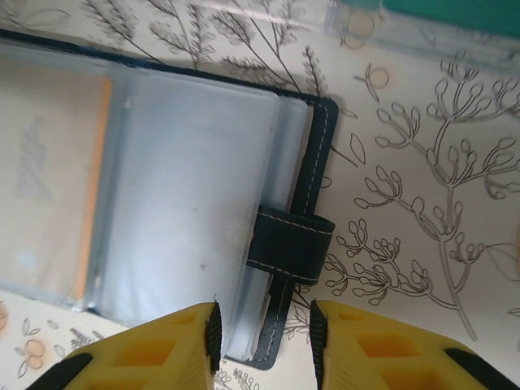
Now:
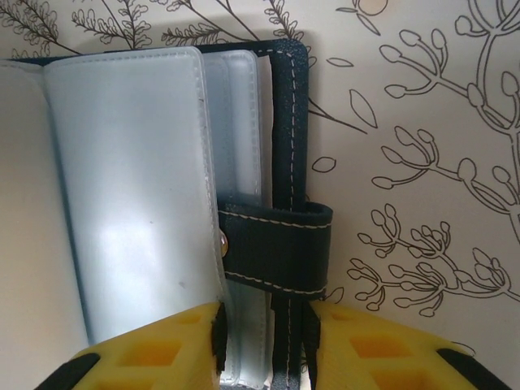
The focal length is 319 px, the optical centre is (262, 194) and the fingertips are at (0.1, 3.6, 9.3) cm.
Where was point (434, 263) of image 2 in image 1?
[385, 266]
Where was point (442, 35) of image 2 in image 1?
[418, 113]
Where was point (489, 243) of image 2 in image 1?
[423, 258]
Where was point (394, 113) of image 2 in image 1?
[378, 156]
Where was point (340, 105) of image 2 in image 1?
[342, 143]
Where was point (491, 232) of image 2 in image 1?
[426, 251]
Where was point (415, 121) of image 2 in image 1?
[391, 165]
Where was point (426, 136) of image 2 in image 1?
[396, 177]
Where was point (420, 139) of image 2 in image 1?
[392, 178]
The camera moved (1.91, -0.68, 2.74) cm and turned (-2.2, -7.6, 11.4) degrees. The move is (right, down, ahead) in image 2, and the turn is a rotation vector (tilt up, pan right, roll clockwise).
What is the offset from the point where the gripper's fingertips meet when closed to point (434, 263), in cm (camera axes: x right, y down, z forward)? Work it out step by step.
In image 1: (385, 266)
Lens distortion: small
Without the rotation = (385, 266) rotated by (2.2, 7.6, -11.4) degrees = (447, 226)
Shift in y = 226 − 263 = -37 px
Pixels from centre = 226 − 194 = 32 px
Depth = (focal length × move down − pixels from centre × move ahead) ÷ shift = (319 × (-0.68) − 32 × 2.74) ÷ (-37) = (-216.92 − 87.68) ÷ (-37) = -304.6 ÷ (-37) = 8.2 cm
Right of the camera = (x − centre x) × depth ÷ focal length = (434 − 262) × 8.2 ÷ 319 = 4.4 cm
Down from the camera = (y − centre y) × depth ÷ focal length = (263 − 194) × 8.2 ÷ 319 = 1.8 cm
From the fingertips = (right, down, depth) − fingertips = (4.4, 1.8, 8.2) − (0.1, 3.6, 9.3) = (4.3, -1.8, -1.1) cm
Would closing now pinch that exact spot? no
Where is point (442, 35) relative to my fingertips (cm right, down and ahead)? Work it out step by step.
In image 1: (418, 113)
Lens distortion: small
Without the rotation = (418, 113) rotated by (2.2, 7.6, -11.4) degrees = (454, 57)
Shift in y = 57 − 35 = 22 px
Pixels from centre = 57 − 194 = -137 px
Depth = (focal length × move down − pixels from centre × move ahead) ÷ shift = (319 × (-0.68) − (-137) × 2.74) ÷ 22 = (-216.92 − (-375.38)) ÷ 22 = 158.46 ÷ 22 = 7.2 cm
Right of the camera = (x − centre x) × depth ÷ focal length = (442 − 262) × 7.2 ÷ 319 = 4.1 cm
Down from the camera = (y − centre y) × depth ÷ focal length = (35 − 194) × 7.2 ÷ 319 = -3.6 cm
From the fingertips = (right, down, depth) − fingertips = (4.1, -3.6, 7.2) − (0.1, 3.6, 9.3) = (4.0, -7.2, -2.1) cm
Would closing now pinch that exact spot? no
